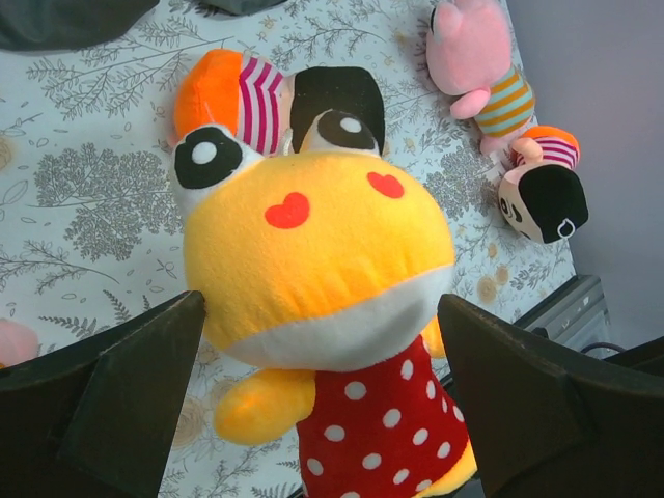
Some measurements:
What depth does the camera see the point at (x=550, y=76) at, in centimeters? A rough figure will do. -> 64 centimeters
Depth estimate for the point at (x=556, y=245), please. (Unit: centimeters) A rough figure will do. -> 64 centimeters
Estimate depth: the point at (x=335, y=34). (Unit: centimeters) A rough figure will do. -> 44 centimeters
depth of the point at (x=187, y=350)
(Unit: centimeters) A rough figure will do. -> 13 centimeters
Tell me if the point at (x=182, y=48) is nearer to the camera than 70 centimeters. Return a boolean. -> True
